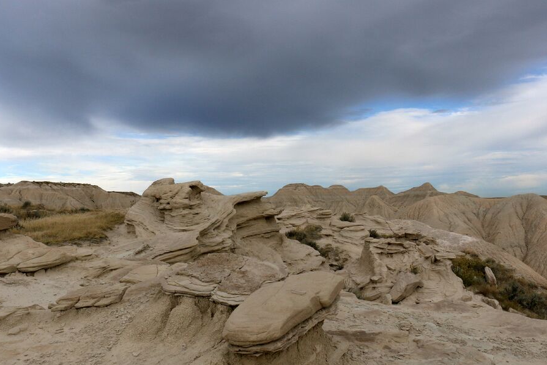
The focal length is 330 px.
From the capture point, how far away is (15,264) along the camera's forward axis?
918cm

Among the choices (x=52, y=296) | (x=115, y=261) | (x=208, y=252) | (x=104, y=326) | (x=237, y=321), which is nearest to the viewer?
(x=237, y=321)

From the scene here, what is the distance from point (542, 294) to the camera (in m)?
13.5

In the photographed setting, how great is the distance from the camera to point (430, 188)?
63.5m

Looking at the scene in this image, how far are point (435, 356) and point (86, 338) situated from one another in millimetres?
5417

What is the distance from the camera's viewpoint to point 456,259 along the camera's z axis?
1469 centimetres

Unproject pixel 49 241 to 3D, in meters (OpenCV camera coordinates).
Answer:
(-8.40, 2.23, 11.85)

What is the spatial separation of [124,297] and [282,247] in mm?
10035

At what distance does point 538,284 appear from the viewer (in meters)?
16.4

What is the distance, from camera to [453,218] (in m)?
47.3

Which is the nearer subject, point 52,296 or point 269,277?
point 269,277

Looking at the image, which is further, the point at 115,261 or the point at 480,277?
the point at 480,277

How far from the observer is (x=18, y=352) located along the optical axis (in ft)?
15.3

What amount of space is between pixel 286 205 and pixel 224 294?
44.3m

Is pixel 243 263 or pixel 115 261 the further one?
pixel 115 261

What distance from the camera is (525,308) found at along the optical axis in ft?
39.9

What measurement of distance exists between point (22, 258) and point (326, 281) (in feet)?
31.3

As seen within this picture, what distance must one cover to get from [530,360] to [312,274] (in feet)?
12.2

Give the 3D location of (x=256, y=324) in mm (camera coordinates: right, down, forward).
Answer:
(-191, 1573, 3600)

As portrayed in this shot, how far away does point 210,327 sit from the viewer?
4.86 metres

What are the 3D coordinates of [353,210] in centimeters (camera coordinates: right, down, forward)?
(1271, 454, 5350)

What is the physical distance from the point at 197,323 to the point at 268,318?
1833 millimetres

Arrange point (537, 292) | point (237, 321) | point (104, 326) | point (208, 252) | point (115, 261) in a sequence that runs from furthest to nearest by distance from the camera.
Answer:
1. point (537, 292)
2. point (208, 252)
3. point (115, 261)
4. point (104, 326)
5. point (237, 321)
